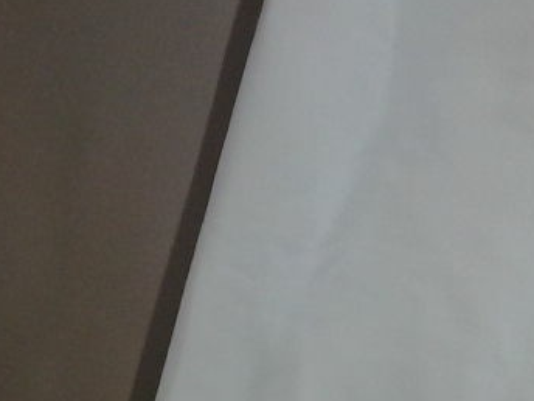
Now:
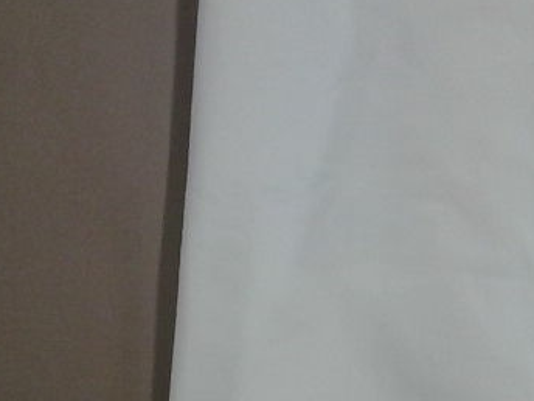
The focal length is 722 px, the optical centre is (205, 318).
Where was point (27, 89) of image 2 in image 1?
[54, 139]
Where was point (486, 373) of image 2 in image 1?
out of view
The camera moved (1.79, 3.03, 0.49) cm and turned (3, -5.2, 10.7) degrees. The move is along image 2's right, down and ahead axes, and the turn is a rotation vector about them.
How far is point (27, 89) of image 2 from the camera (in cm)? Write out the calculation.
In image 1: (54, 139)
Lens distortion: small
With the camera's turn undone = (54, 139) rotated by (-3, 5.2, -10.7) degrees = (96, 205)
Parallax in y = 205 − 89 = 116 px
Pixels from centre = 205 − 318 = -113 px
Depth = (focal length × move down − pixels from centre × move ahead) ÷ parallax = (722 × 3.03 − (-113) × 0.49) ÷ 116 = (2187.66 − (-55.37)) ÷ 116 = 2243.03 ÷ 116 = 19.3 cm
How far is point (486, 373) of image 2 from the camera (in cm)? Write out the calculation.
In image 1: out of view, so can't triangulate
Estimated depth ≈ 20.4 cm
